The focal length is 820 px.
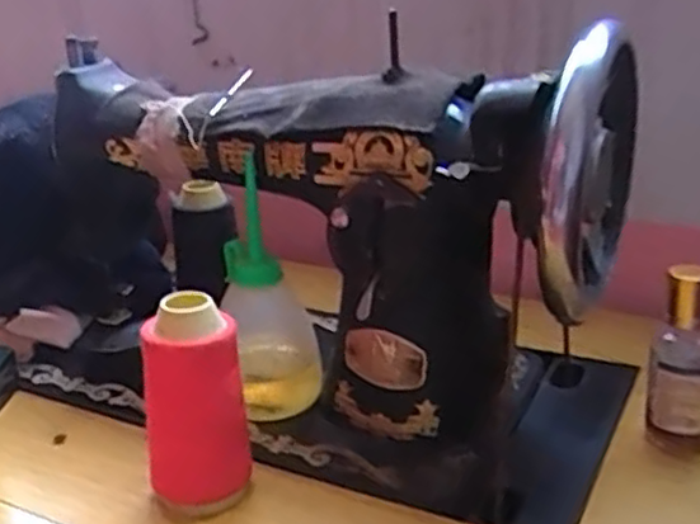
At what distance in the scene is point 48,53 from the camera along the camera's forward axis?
0.769 meters

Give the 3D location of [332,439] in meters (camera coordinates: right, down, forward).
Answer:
(-0.011, 0.100, 0.461)

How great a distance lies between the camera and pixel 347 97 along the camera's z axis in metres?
0.427

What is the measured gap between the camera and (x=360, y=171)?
16.19 inches

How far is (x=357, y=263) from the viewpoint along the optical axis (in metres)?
0.422

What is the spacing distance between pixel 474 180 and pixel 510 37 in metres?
0.241

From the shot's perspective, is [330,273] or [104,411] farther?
[330,273]

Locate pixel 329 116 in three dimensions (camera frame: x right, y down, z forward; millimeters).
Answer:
(-12, -75, 421)

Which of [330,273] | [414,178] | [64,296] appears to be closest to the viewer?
[414,178]

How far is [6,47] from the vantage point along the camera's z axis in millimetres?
785

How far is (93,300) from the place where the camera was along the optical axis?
1.883 feet

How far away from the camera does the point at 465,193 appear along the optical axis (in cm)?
41.3

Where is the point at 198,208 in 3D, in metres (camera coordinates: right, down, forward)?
(-0.105, -0.037, 0.557)

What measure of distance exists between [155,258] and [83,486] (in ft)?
0.754

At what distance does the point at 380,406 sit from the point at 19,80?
1.823ft

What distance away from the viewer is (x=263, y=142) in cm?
43.4

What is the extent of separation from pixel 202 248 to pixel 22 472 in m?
0.199

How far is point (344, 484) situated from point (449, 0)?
37.0cm

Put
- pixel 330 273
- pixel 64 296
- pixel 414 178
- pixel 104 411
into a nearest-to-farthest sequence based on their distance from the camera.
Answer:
1. pixel 414 178
2. pixel 104 411
3. pixel 64 296
4. pixel 330 273

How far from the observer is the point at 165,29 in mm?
699

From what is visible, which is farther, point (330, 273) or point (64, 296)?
point (330, 273)

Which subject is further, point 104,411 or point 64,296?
point 64,296

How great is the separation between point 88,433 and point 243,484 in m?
0.117
